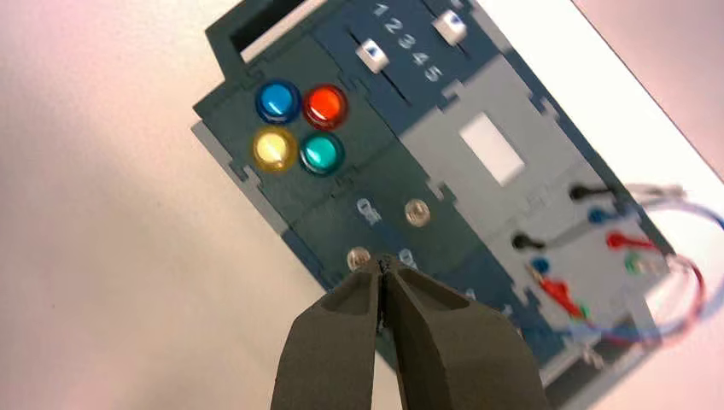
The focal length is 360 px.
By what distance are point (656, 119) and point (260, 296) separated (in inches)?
16.81

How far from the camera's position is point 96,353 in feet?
1.113

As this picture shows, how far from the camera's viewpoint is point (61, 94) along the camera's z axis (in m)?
0.337

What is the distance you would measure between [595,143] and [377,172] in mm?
243

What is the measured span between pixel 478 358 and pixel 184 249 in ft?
1.080

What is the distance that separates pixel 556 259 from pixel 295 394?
0.253 metres

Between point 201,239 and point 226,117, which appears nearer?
point 226,117

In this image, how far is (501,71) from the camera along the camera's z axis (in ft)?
0.865

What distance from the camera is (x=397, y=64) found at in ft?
0.855

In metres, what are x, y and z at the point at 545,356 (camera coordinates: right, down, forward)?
(0.140, 0.111, 0.267)

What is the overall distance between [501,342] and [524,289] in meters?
0.217

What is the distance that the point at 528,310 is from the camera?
0.266 m

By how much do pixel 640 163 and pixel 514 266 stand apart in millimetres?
209

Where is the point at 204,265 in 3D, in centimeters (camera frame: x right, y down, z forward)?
(-14.4, 5.5, 34.3)

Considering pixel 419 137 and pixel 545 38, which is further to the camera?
pixel 545 38

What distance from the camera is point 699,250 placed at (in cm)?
36.0

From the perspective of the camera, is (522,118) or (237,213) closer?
(522,118)

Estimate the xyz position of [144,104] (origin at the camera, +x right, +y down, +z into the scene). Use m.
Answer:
(-0.200, -0.097, 0.340)

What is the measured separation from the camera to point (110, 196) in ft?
1.113

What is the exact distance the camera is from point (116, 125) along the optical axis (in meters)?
0.339

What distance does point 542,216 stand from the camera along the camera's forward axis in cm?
26.6
